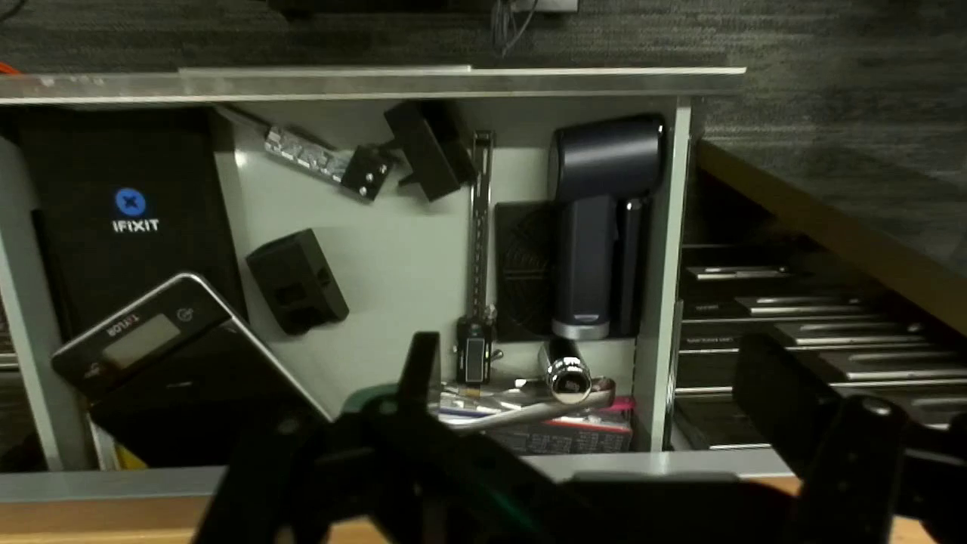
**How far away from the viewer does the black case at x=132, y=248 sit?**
43.5 cm

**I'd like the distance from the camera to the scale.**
45.5 cm

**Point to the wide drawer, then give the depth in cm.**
x=453, y=85, 37.2 cm

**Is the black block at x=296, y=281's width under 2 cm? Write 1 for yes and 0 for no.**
0

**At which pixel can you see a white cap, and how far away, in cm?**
I can't see the white cap here.

